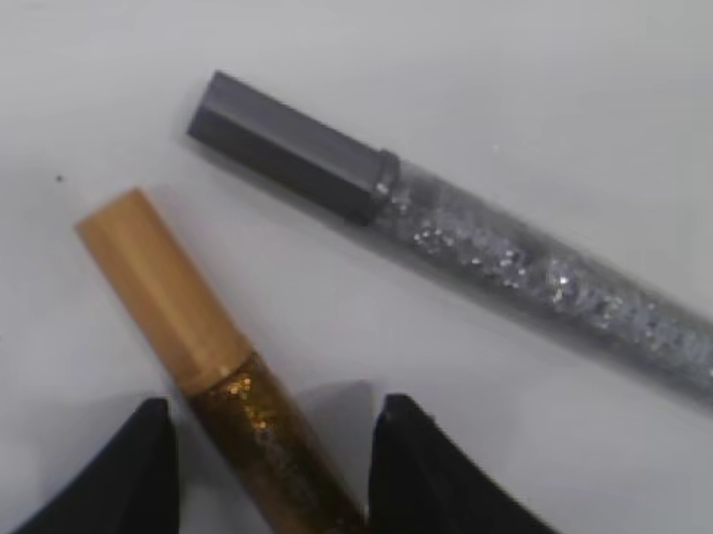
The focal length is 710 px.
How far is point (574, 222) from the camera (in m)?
0.132
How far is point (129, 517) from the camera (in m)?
0.084
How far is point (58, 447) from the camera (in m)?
0.123
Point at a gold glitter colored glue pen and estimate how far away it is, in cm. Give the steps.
Position in the image: (230, 398)
Endpoints: (214, 447), (288, 396)
Span in the image = √((288 − 214)² + (447 − 396)²) = 90 px
Actual span ≈ 1.4 cm
Depth = focal length × actual span ÷ span in the image = 710 × 1.4 ÷ 90 = 11.0 cm
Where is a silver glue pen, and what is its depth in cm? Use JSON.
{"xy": [493, 260], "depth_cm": 11.8}
